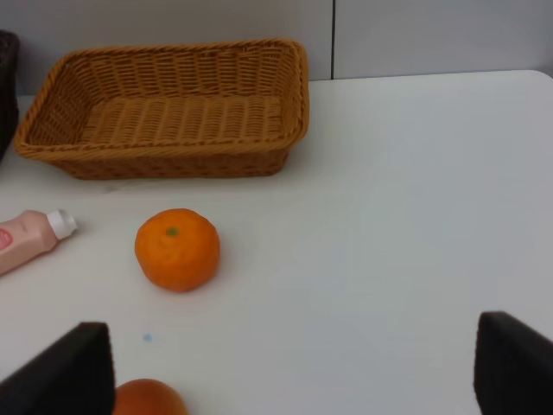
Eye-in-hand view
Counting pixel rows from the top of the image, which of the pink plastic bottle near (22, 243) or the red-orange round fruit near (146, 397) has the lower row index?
the pink plastic bottle
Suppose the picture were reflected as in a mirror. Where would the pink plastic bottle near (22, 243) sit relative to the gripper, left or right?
right
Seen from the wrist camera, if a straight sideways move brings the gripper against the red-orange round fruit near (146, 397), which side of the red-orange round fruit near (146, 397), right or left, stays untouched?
left
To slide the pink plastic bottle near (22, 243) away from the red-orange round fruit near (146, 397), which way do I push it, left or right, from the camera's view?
left
